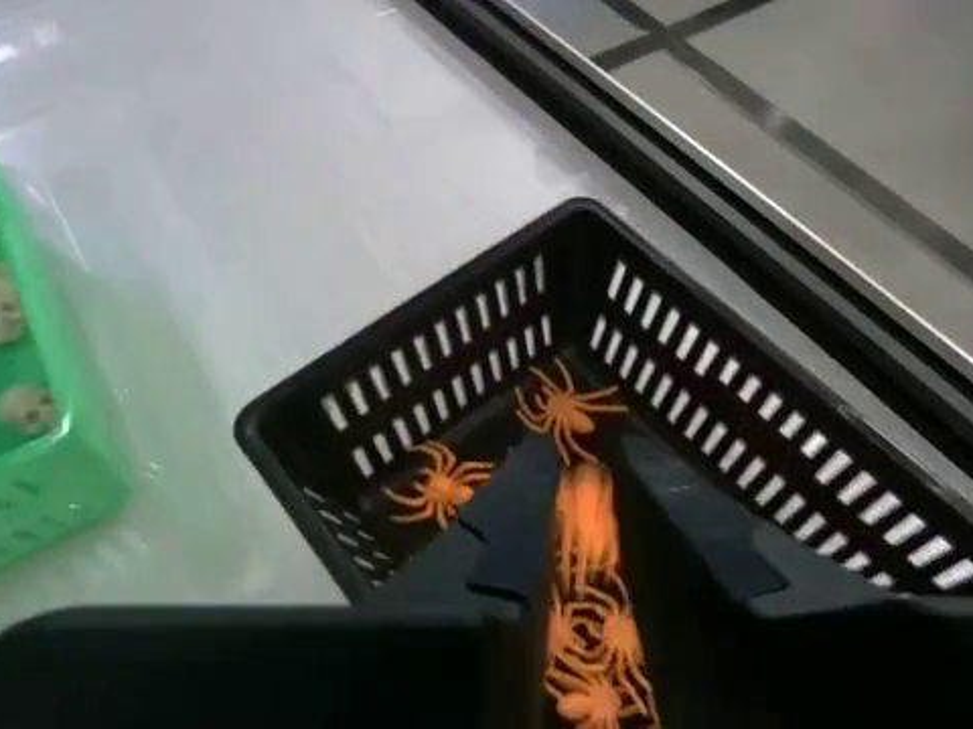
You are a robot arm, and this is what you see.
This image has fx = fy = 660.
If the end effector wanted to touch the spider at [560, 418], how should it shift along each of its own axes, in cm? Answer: 0.3 to the left / 3.3 down / 9.1 forward
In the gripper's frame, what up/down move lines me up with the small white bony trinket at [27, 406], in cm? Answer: 2.4 down
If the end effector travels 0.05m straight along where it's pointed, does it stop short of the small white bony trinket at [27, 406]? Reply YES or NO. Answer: YES
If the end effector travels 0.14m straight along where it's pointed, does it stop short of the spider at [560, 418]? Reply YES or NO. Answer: NO
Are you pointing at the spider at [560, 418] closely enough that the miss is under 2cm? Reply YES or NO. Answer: NO
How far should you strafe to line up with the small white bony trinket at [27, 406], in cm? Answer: 16.1 to the left
